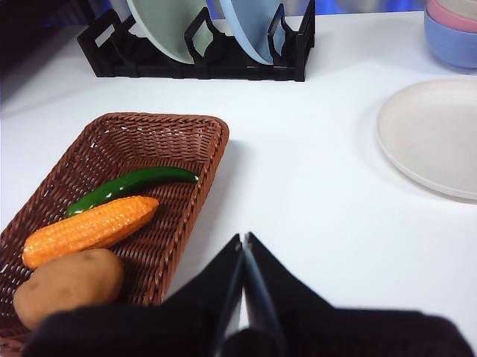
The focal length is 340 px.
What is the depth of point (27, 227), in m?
0.352
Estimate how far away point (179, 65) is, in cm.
60.5
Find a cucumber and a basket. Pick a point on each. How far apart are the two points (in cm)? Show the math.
Cucumber: pixel (133, 187), depth ≈ 39.6 cm
Basket: pixel (192, 134), depth ≈ 42.8 cm
Offset across the image ≈ 9.3 cm
Depth offset = 42.8 − 39.6 = 3.2 cm
Distance = √(offset across the image² + depth offset²) = √(9.3² + 3.2²) = 9.8 cm
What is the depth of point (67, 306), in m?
0.275
